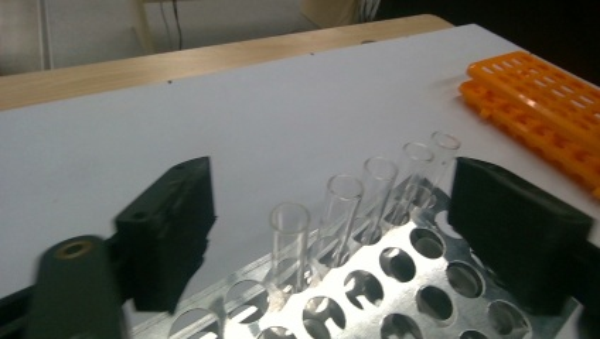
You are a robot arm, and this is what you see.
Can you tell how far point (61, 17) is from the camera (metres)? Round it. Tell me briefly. The estimated depth of point (61, 17) from the camera is 1.80 metres.
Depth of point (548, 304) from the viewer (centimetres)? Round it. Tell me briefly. The depth of point (548, 304) is 7 centimetres.
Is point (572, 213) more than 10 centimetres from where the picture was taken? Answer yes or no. No.
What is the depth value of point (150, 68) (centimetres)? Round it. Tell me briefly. From where the picture was taken, point (150, 68) is about 40 centimetres away.
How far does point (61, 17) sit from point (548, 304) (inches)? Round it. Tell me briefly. The actual distance between point (548, 304) and point (61, 17) is close to 96 inches.
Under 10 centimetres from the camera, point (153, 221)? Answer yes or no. Yes.
